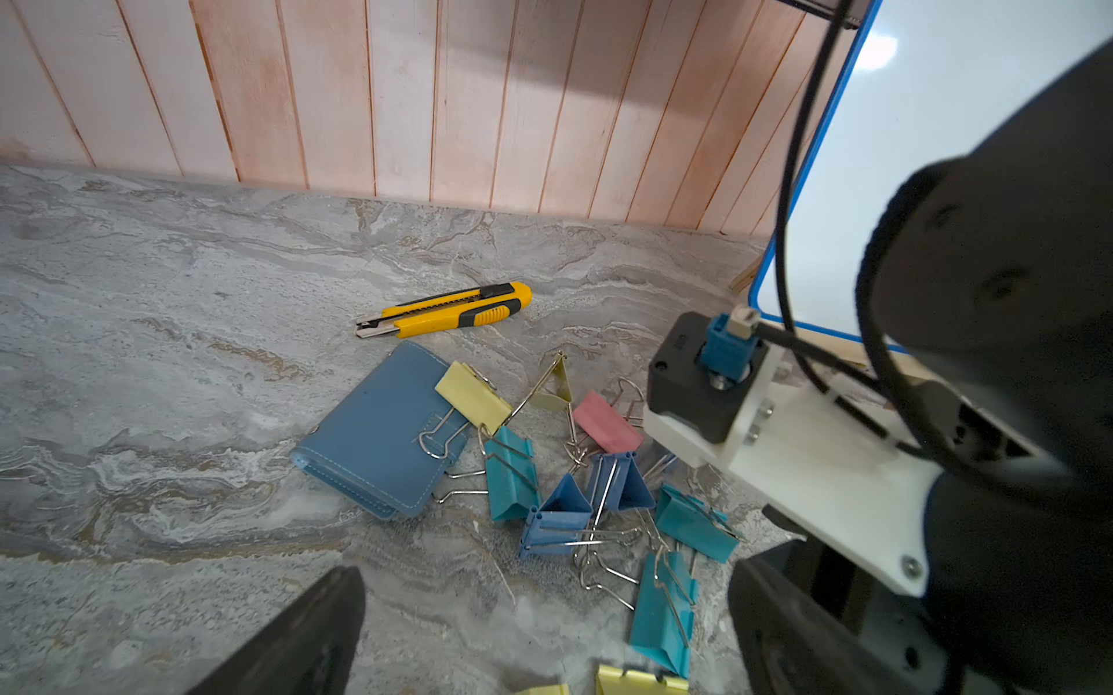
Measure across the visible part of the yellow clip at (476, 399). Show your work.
Actual span ~ 5.0 cm
Edges: (446, 372), (502, 424)
Span in the image = sqrt((502 - 446)**2 + (424 - 372)**2) = 76 px
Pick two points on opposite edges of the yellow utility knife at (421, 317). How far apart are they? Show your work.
Actual span ~ 14.9 cm
Edges: (356, 329), (532, 297)
Span in the image = sqrt((532 - 356)**2 + (329 - 297)**2) = 179 px
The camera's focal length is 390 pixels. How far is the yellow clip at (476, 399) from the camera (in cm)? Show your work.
Depth = focal length * actual span / span in the image = 390 * 5.0 / 76 = 25.7 cm
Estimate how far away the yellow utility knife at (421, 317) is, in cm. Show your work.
Depth = focal length * actual span / span in the image = 390 * 14.9 / 179 = 32.5 cm
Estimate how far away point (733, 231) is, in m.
0.658
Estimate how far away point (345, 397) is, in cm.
26.8
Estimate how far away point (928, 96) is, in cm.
25.9
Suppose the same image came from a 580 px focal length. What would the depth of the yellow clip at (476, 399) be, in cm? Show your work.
Depth = focal length * actual span / span in the image = 580 * 5.0 / 76 = 38.2 cm
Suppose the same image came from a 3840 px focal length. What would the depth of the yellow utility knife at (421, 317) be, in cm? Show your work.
Depth = focal length * actual span / span in the image = 3840 * 14.9 / 179 = 319.6 cm
